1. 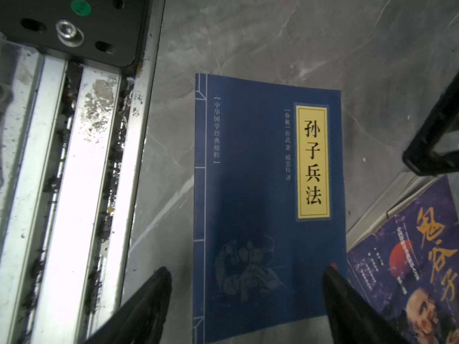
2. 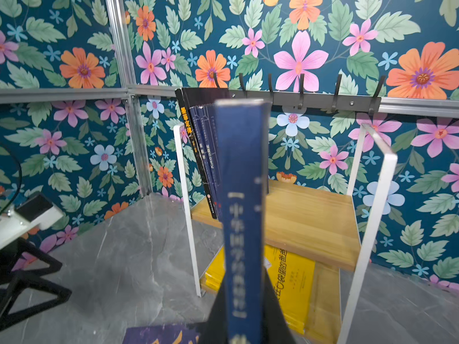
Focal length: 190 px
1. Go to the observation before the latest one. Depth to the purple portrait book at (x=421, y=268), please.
0.197 m
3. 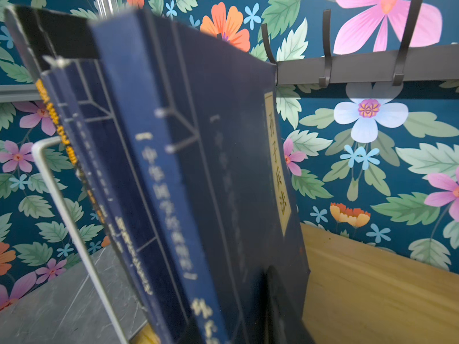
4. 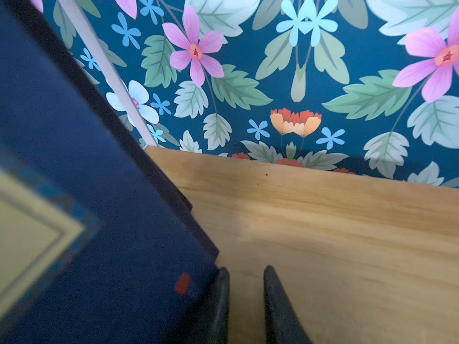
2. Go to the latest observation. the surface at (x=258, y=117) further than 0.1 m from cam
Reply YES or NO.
YES
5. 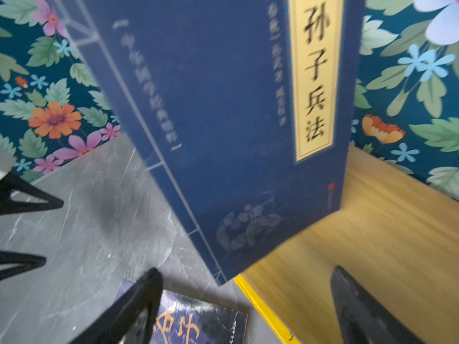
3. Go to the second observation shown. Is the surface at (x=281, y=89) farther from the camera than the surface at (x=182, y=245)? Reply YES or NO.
NO
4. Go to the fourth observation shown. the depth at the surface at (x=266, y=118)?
0.251 m
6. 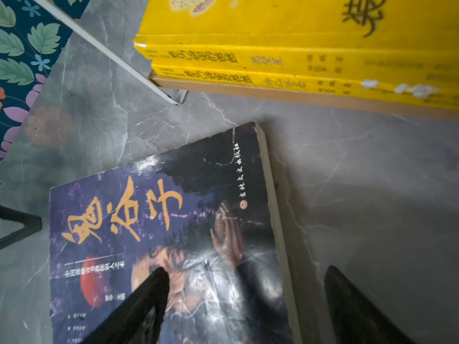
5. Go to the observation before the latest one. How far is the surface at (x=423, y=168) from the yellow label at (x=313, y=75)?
0.314 m
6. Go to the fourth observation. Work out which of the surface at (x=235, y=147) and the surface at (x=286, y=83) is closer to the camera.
the surface at (x=286, y=83)
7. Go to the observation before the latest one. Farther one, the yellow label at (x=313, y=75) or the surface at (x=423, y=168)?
the surface at (x=423, y=168)
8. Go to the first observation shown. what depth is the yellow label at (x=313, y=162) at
0.165 m
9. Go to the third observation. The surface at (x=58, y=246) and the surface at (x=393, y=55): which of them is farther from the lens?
the surface at (x=58, y=246)
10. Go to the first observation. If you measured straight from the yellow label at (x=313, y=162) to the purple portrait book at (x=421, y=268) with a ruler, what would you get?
0.173 m
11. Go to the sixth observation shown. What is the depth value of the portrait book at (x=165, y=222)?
0.150 m
